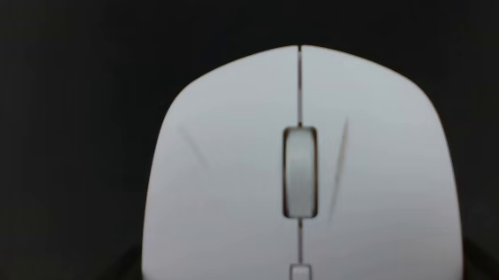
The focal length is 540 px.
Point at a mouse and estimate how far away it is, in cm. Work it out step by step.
Location: (288, 256)
Opposite edges: (148, 189), (456, 189)
Size in the image = 456 - 148 = 308 px
Real size ≈ 5.4 cm
Depth = focal length × real size / size in the image = 540 × 5.4 / 308 = 9.5 cm
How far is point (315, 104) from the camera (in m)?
0.095
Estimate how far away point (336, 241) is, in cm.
8.8
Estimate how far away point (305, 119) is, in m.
0.094
